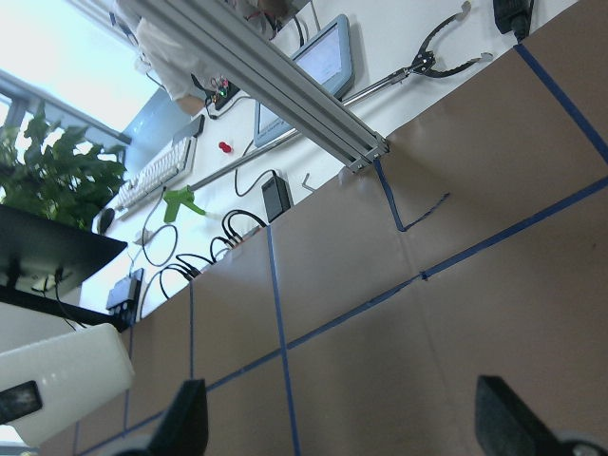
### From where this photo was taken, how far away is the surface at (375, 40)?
91.3 centimetres.

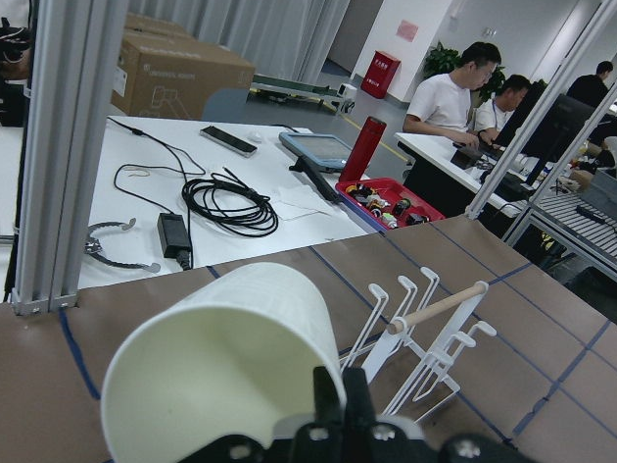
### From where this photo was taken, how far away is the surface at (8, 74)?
102.9 centimetres.

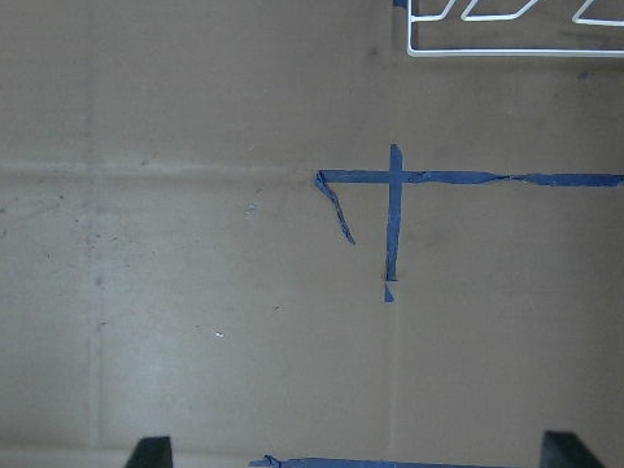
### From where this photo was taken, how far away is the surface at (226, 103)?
49.4 centimetres.

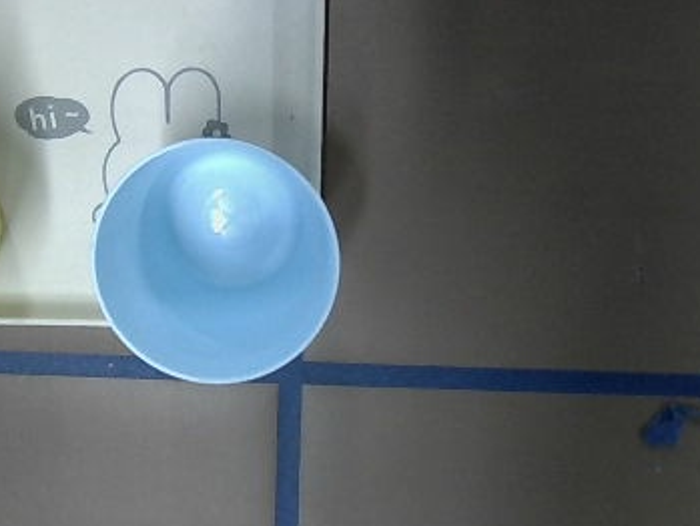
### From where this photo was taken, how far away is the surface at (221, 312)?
34.1 centimetres.

